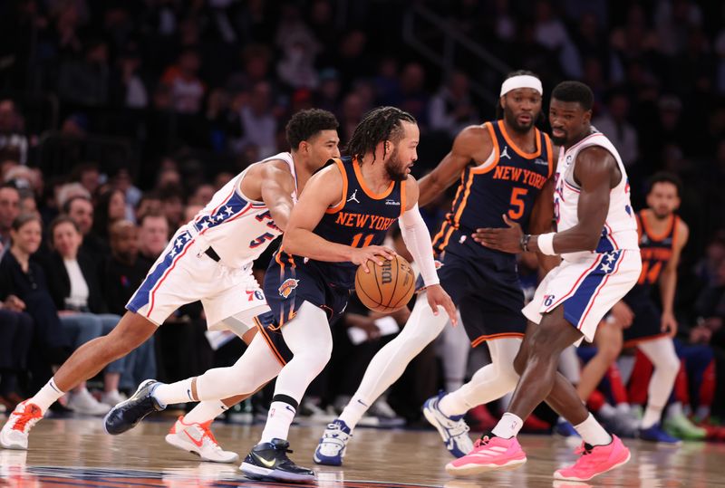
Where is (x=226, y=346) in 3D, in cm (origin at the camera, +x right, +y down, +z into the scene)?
(-116, 87, 1712)

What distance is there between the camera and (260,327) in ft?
32.3

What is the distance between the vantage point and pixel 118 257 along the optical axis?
1694cm

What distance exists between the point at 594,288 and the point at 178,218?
8429 mm

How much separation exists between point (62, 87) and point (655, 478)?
12.2 m

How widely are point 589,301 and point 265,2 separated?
16.2 metres

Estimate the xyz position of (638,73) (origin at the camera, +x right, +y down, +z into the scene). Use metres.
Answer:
(3.81, -2.35, 27.89)

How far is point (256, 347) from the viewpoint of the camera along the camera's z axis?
979 cm

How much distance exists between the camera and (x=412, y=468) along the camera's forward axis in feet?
35.7

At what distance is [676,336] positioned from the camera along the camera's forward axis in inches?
783

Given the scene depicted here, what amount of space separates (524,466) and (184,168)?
388 inches

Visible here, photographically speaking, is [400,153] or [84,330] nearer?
[400,153]

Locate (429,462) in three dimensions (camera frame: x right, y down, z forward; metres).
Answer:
(0.39, 1.26, 11.67)

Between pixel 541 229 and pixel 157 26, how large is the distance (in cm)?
1347

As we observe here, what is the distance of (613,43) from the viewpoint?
28951mm

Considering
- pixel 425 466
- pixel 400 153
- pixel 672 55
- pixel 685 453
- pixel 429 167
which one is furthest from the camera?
pixel 672 55

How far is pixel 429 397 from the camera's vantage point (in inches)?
689

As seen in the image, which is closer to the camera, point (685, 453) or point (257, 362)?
point (257, 362)

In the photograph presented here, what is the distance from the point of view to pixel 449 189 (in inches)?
906

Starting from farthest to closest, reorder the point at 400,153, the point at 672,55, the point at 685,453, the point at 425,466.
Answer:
the point at 672,55 → the point at 685,453 → the point at 425,466 → the point at 400,153

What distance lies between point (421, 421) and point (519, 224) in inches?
262

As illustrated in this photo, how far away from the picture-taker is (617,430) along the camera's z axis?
17602mm

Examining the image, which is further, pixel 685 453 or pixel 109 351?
pixel 685 453
